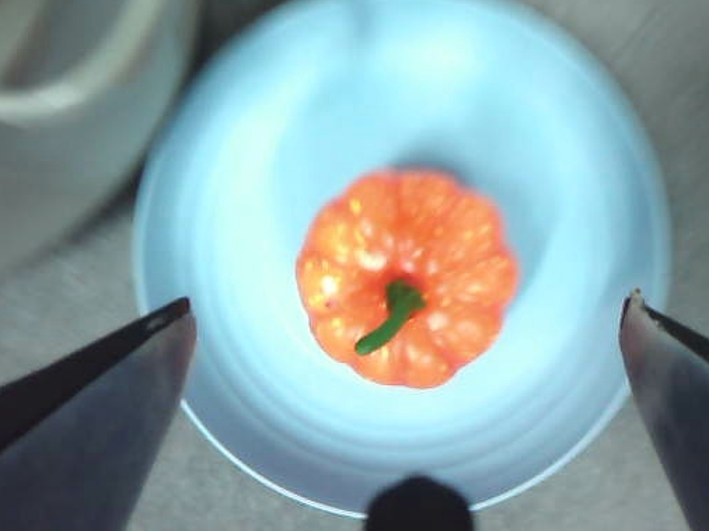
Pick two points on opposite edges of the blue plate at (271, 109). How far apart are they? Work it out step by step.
Real span ≈ 20.2 cm
Edges: (134, 261), (668, 230)
Span in pixels = √((668 - 134)² + (261 - 230)²) = 535 px
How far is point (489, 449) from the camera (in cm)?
24.7
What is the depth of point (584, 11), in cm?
27.2
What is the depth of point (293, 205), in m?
0.27
